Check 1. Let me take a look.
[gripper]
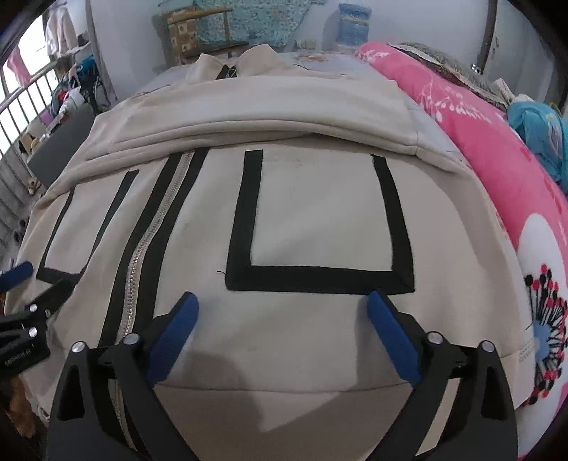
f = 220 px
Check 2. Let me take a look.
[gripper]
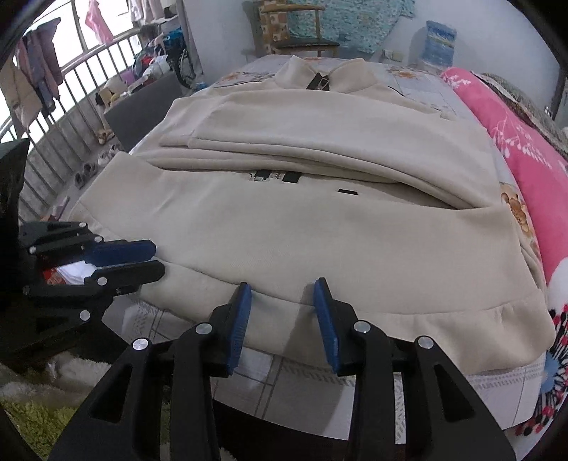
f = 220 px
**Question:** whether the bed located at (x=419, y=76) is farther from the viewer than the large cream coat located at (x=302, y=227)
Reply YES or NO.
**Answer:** YES.

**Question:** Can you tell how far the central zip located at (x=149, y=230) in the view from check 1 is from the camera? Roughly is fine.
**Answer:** 14 cm.

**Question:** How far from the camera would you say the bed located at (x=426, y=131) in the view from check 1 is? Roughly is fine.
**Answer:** 19 cm.

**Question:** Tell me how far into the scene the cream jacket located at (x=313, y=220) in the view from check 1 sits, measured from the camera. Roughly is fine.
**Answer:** 14 cm.

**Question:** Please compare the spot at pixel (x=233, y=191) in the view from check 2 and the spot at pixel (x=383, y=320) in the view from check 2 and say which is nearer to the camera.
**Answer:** The spot at pixel (x=383, y=320) in the view from check 2.

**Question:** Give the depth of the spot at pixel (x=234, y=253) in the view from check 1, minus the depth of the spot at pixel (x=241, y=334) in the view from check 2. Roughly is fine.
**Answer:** 3 cm.

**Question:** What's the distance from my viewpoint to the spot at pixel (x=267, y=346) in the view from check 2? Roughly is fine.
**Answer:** 12 cm.

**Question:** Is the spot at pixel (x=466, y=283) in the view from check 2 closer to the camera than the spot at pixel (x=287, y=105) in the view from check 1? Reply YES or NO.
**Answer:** YES.

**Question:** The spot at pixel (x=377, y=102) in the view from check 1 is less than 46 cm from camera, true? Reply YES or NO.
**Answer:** YES.

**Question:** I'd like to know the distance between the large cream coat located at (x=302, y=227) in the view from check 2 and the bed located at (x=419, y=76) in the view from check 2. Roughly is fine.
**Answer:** 59 cm.

